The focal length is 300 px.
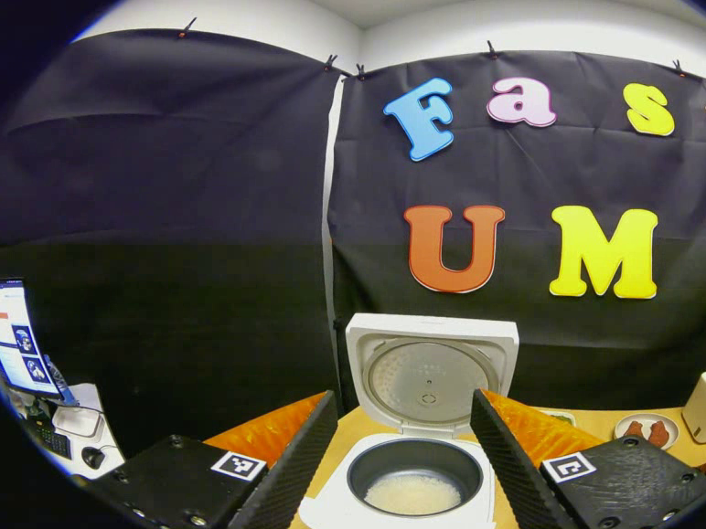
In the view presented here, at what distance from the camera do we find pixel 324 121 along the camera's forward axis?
3.101 feet

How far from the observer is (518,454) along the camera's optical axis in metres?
0.07

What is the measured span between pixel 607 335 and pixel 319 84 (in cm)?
136.2

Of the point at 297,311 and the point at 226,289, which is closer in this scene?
the point at 226,289

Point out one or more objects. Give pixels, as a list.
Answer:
- white rice cooker [398,523]
- screen [16,341]

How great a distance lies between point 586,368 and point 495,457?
825 millimetres

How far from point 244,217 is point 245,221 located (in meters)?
0.01

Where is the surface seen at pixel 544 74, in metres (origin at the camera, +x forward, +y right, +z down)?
(0.584, 0.554, -0.711)

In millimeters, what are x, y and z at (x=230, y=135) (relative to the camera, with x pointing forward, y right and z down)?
(757, -394, -436)

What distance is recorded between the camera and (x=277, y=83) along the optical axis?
80.8 centimetres

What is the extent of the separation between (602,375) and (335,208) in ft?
3.53

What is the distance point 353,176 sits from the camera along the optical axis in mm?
978

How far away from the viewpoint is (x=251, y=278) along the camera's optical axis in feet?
2.79

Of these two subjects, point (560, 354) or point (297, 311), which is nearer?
point (560, 354)

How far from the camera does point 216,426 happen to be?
751 mm

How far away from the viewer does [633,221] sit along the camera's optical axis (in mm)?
507

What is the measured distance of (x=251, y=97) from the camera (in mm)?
766

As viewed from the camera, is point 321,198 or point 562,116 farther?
point 321,198
